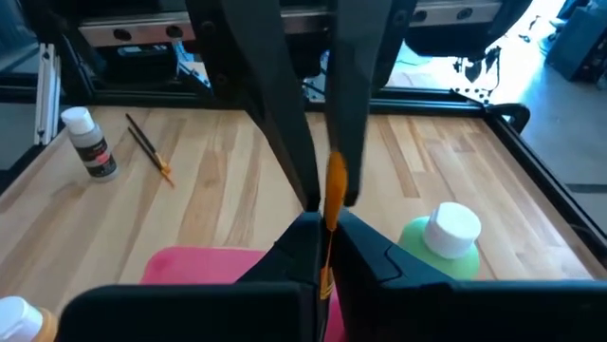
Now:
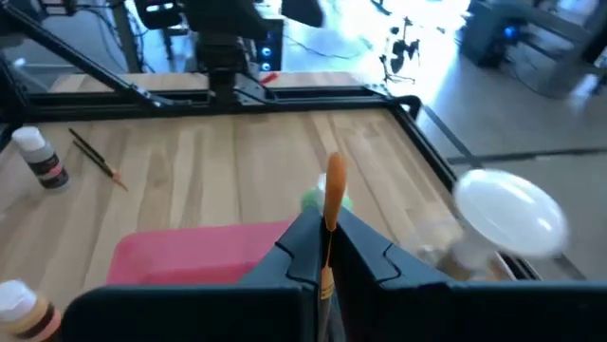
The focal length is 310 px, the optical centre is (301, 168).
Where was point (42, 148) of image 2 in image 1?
[90, 132]
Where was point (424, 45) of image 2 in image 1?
[505, 53]
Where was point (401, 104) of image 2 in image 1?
[502, 114]
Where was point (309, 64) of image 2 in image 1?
hidden
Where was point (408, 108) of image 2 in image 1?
[510, 120]
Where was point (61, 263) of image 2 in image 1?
[91, 266]
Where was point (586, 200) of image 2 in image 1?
out of view
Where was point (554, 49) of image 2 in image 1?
out of view
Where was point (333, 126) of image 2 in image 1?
[415, 135]
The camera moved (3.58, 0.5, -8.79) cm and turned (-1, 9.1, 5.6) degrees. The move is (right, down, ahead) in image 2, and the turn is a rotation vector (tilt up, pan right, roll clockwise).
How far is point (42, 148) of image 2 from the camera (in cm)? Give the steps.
Same point in image 1: (90, 132)
Lens distortion: small
Corrected for the turn = (90, 132) rotated by (1, -9.1, -5.6) degrees = (5, 147)
Shift in x = 5 - 42 = -37 px
Pixels from centre = 5 - 301 = -296 px
Depth = (focal length * move right - pixels from centre * move ahead) / shift = (310 * 3.58 - (-296) * (-8.79)) / (-37) = (1109.8 - 2601.84) / (-37) = -1492.04 / (-37) = 40.3 cm
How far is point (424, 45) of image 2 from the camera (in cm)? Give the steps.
Same point in image 1: (505, 53)
Lens distortion: small
Corrected for the turn = (505, 53) rotated by (1, -9.1, -5.6) degrees = (431, 41)
Shift in x = 431 - 424 = 7 px, too small to triangulate
Depth by eye ≈ 347.9 cm
